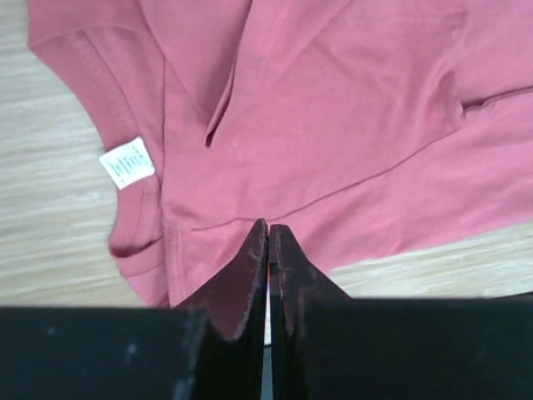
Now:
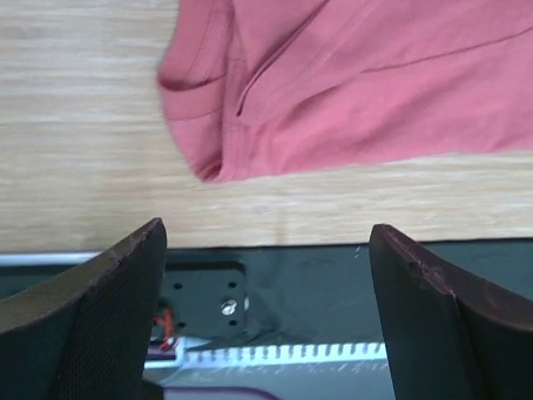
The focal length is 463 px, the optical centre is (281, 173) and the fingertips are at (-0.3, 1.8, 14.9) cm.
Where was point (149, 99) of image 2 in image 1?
[105, 262]
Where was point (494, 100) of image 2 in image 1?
[387, 216]
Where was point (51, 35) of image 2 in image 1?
[18, 231]
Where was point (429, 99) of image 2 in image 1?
[333, 225]
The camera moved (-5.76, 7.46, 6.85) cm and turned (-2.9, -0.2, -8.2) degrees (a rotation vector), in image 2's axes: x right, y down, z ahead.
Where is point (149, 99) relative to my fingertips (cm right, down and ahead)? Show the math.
In image 1: (105, 262)
Lens distortion: small
With the camera's turn undone = (105, 262) rotated by (2.9, 0.2, 8.2) degrees = (99, 212)
Disparity in y = 212 - 99 = 113 px
Pixels from centre = 212 - 173 = 39 px
Depth = (focal length * move down - pixels from centre * move ahead) / disparity = (463 * 7.46 - 39 * 6.85) / 113 = (3453.98 - 267.15) / 113 = 3186.83 / 113 = 28.2 cm
Right of the camera = (x - centre x) * depth / focal length = (149 - 281) * 28.2 / 463 = -8.0 cm
Down from the camera = (y - centre y) * depth / focal length = (99 - 173) * 28.2 / 463 = -4.5 cm
Offset = (right, down, depth) - fingertips = (-8.0, -4.5, 28.2) - (-0.3, 1.8, 14.9) = (-7.7, -6.3, 13.3) cm
Between the fingers? no
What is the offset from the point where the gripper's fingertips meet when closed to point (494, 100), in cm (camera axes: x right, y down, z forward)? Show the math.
In image 1: (387, 216)
Lens distortion: small
With the camera's turn undone = (387, 216) rotated by (2.9, 0.2, 8.2) degrees = (383, 207)
Disparity in x = 383 - 494 = -111 px
Pixels from centre = 383 - 281 = 102 px
Depth = (focal length * move right - pixels from centre * move ahead) / disparity = (463 * (-5.76) - 102 * 6.85) / (-111) = (-2666.88 - 698.7) / (-111) = -3365.58 / (-111) = 30.3 cm
Right of the camera: about 14.1 cm
Down from the camera: about -4.9 cm
Offset = (right, down, depth) - fingertips = (14.1, -4.9, 30.3) - (-0.3, 1.8, 14.9) = (14.4, -6.7, 15.4) cm
Between the fingers? no
